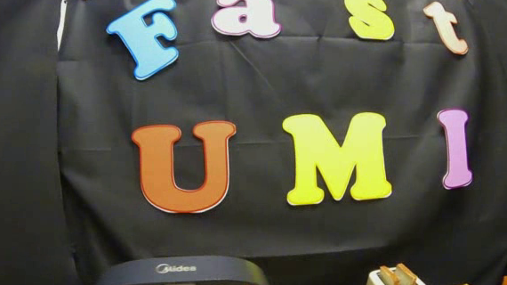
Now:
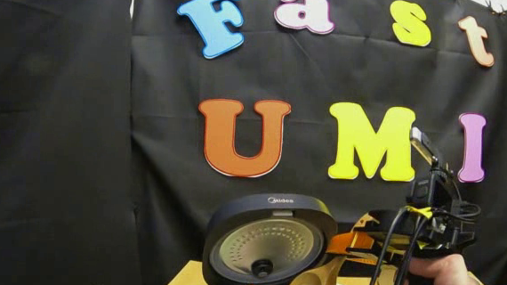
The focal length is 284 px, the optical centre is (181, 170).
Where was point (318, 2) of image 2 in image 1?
[261, 2]
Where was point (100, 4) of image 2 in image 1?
[21, 30]
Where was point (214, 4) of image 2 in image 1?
[146, 18]
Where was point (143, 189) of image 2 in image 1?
[81, 230]
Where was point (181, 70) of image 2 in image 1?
[113, 96]
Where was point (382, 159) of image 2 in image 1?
[350, 176]
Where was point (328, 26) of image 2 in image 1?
[274, 28]
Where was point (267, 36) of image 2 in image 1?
[205, 47]
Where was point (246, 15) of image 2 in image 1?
[181, 26]
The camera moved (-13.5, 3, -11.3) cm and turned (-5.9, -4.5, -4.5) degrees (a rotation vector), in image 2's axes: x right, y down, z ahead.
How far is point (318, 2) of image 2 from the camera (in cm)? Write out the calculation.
Same point in image 1: (261, 2)
Lens distortion: too large to triangulate
Depth ≈ 80.1 cm
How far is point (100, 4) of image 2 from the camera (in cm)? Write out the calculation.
Same point in image 1: (21, 30)
Lens distortion: too large to triangulate
Depth ≈ 81.3 cm
